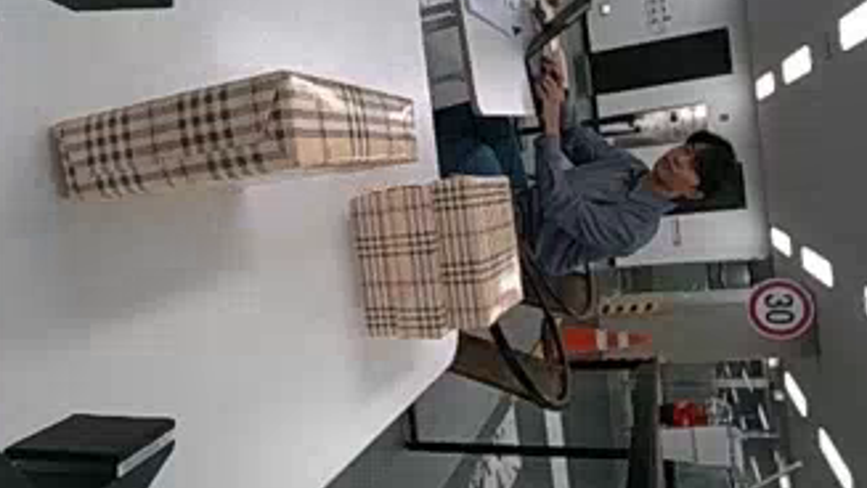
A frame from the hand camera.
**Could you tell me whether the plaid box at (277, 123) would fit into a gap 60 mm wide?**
Yep

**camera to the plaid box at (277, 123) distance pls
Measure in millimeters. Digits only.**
177

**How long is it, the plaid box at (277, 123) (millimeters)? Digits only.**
139

